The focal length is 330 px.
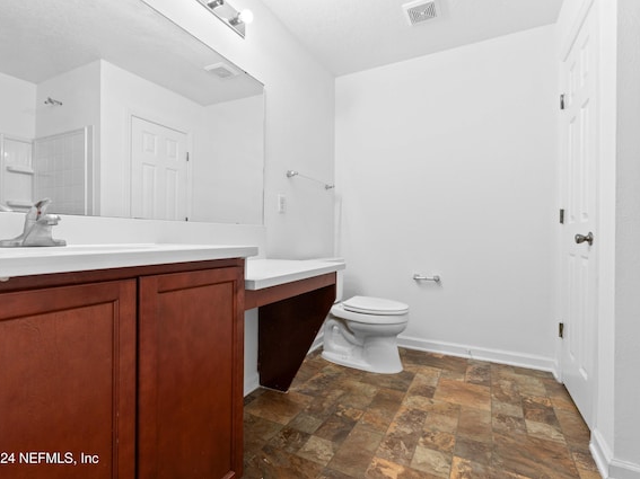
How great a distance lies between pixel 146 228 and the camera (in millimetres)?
1376

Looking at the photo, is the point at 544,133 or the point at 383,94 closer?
the point at 544,133

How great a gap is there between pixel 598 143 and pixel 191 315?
1664 millimetres

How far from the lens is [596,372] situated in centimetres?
128

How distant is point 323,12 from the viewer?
208 cm

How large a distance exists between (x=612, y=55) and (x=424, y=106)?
143cm

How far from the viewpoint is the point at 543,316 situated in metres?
2.15

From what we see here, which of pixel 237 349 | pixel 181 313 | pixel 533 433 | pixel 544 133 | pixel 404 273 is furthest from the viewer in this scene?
pixel 404 273

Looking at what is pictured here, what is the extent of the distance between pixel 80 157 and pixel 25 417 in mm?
859

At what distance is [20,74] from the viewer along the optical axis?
106 cm

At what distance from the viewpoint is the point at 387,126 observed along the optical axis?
2.66 metres

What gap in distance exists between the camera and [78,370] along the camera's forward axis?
696 mm

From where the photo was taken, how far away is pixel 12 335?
0.61 meters

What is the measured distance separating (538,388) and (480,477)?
0.98 meters

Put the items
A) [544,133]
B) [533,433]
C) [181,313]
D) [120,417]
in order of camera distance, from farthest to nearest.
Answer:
[544,133] → [533,433] → [181,313] → [120,417]

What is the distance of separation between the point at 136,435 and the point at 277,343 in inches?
43.4

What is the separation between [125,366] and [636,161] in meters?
1.64

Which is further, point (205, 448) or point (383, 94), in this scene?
point (383, 94)

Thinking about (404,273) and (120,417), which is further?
(404,273)

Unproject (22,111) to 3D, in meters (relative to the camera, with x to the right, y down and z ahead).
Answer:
(-0.91, -0.39, 1.07)

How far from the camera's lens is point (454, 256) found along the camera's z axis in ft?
7.93

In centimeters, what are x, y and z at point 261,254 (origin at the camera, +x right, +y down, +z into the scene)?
(-35, 9, 201)

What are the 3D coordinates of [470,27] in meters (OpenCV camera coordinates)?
(1.00, -1.41, 2.17)
